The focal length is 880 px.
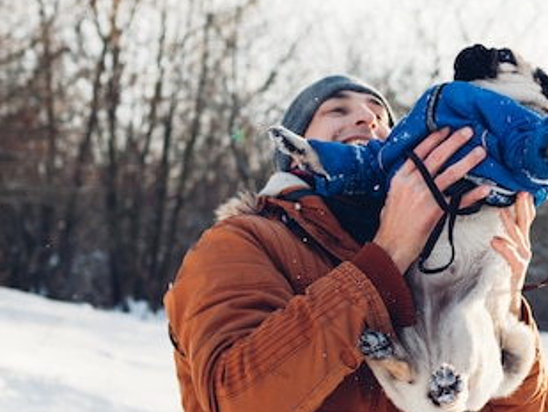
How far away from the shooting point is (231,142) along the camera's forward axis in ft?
67.7

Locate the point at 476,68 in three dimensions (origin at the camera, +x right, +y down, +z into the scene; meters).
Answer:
(0.52, -0.35, 2.22)

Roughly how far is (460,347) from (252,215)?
0.56 metres

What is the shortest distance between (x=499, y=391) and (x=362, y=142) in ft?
2.84

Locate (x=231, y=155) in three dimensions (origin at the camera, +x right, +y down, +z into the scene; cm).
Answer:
(-106, -129, 2275)

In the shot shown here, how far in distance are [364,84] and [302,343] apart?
4.26 ft

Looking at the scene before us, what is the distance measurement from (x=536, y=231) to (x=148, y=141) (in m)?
11.0

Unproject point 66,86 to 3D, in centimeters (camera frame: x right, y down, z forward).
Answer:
(-448, -262, 1999)

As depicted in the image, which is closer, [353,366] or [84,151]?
[353,366]

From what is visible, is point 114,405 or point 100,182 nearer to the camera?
point 114,405

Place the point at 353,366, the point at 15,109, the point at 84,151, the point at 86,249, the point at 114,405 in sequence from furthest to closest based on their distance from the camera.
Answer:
1. the point at 86,249
2. the point at 84,151
3. the point at 15,109
4. the point at 114,405
5. the point at 353,366

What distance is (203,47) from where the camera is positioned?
20.9m

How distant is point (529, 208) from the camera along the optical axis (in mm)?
2012

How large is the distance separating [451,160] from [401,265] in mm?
303

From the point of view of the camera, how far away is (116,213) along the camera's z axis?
69.1 feet

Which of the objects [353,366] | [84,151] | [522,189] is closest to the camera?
[353,366]

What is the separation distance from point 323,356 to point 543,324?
29.1 metres

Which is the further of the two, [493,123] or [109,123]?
[109,123]

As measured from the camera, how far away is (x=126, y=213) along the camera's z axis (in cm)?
2132

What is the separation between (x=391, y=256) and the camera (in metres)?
1.75

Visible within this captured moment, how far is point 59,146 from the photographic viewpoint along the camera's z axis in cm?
2193

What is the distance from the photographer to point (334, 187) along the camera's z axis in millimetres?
2127

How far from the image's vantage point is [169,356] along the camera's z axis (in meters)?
9.93
